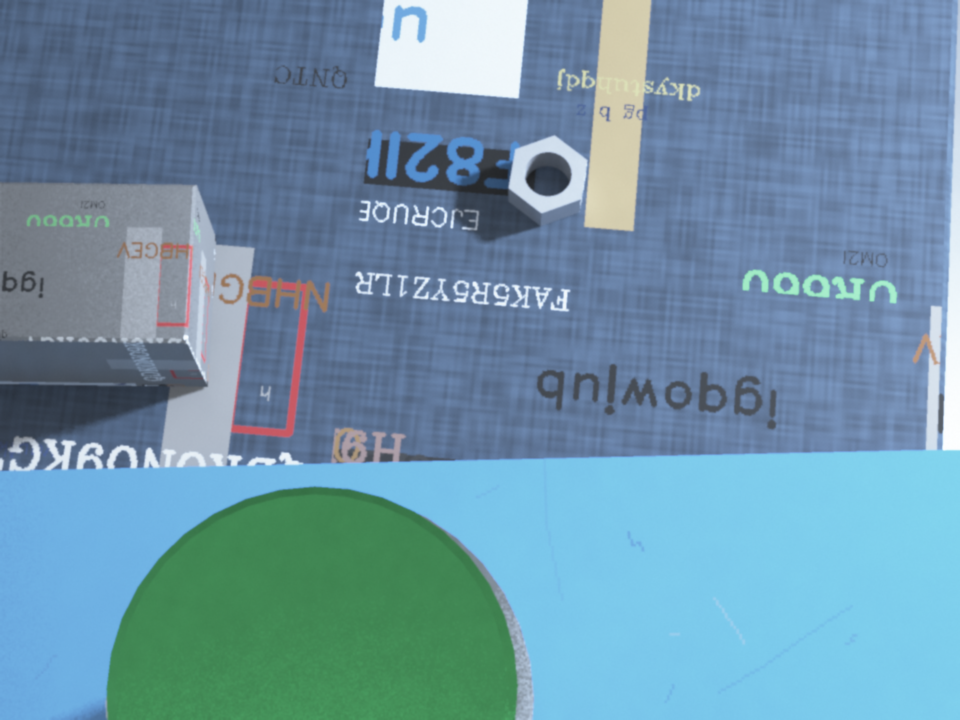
camera range to the nut at 557,159: 577 mm
camera depth of the point at 321,675: 390 mm
the point at 896,421 or the point at 300,595 farther away: the point at 896,421
depth to the point at 244,486: 556 mm
the nut at 557,159 to the point at 896,421 straight line: 112 mm
distance camera to the point at 889,433: 561 mm
